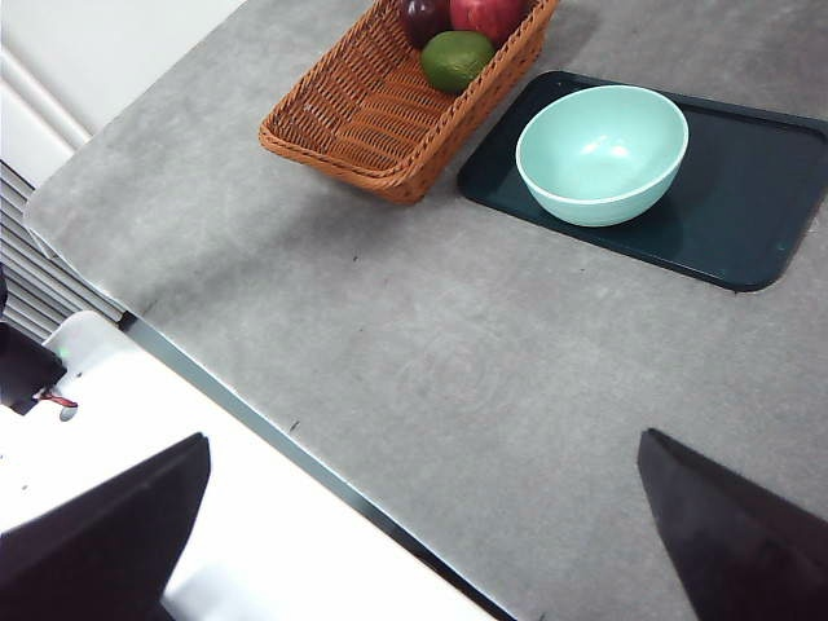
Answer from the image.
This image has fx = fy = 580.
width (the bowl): 4.8 inches
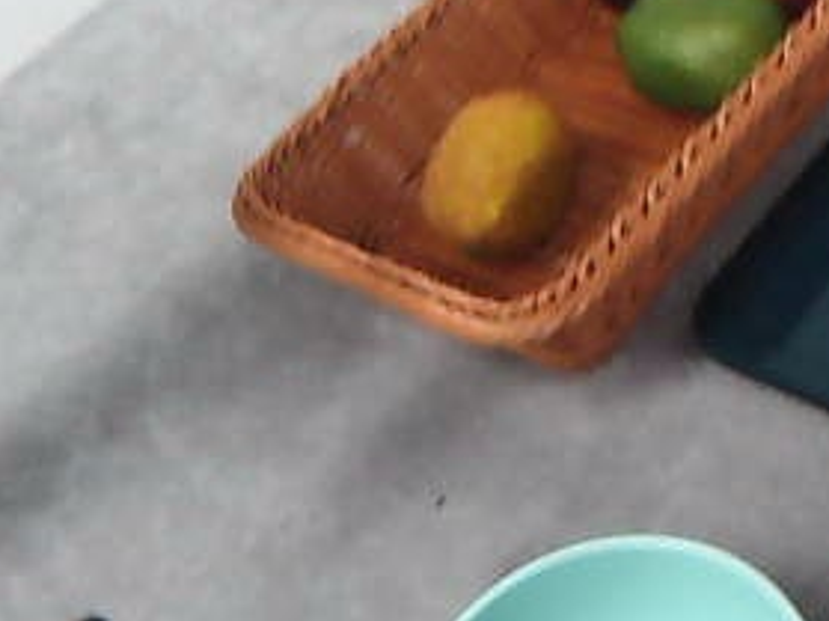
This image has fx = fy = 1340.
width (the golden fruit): 2.2 inches
